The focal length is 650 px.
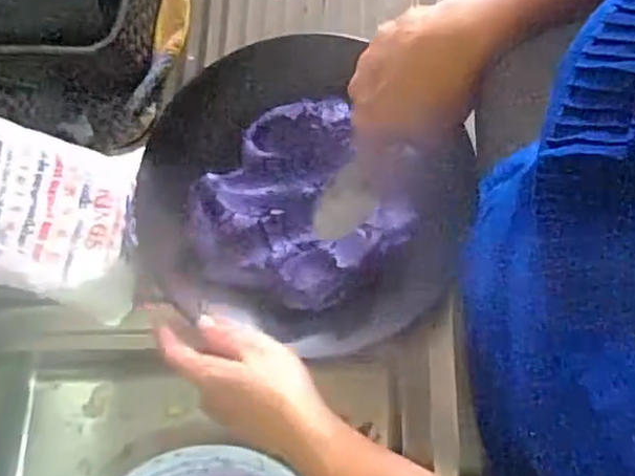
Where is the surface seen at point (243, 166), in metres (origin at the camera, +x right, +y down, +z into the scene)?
(-0.059, -0.063, 0.560)

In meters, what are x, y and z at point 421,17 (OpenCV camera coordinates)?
(0.061, -0.129, 0.365)

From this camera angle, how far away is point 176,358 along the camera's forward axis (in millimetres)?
491

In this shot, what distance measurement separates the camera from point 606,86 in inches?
9.27

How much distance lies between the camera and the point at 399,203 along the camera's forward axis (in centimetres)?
54.0

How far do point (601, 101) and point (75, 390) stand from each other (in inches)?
26.70

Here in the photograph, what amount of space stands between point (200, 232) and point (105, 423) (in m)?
0.325

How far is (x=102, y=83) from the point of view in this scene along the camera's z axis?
22.97 inches

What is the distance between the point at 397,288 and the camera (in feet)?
1.724

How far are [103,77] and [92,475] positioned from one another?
42.8cm

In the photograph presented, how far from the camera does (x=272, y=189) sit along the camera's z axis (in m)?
0.545

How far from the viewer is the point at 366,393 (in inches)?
29.38

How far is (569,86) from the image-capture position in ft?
0.811

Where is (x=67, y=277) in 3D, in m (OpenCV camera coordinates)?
(-0.168, 0.023, 0.488)

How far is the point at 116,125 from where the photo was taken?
1.940ft

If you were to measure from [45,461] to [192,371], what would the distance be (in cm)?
38.2

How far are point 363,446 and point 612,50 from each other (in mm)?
284

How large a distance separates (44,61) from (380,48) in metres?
0.325
